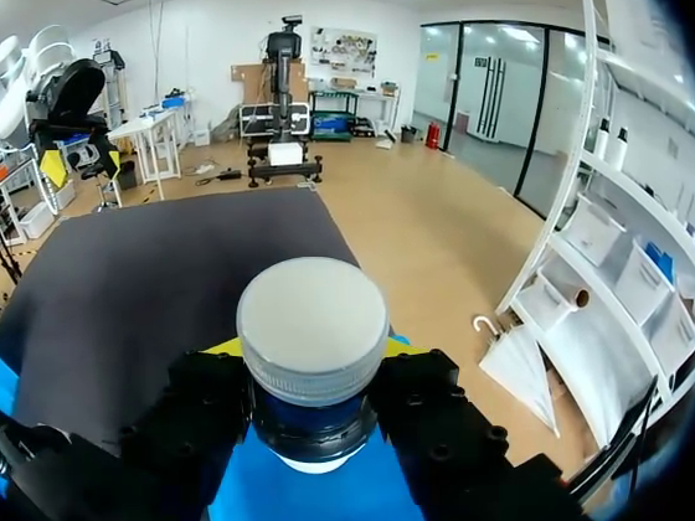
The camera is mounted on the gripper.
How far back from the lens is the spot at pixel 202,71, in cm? 262.3 cm
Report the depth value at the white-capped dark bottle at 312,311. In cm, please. 7.2 cm
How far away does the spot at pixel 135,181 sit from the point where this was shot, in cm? 201.5 cm
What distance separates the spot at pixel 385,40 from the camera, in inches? 125.4 in
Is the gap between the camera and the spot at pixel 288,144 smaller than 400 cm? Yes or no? Yes
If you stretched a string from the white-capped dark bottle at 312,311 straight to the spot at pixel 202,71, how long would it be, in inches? 167.7 in
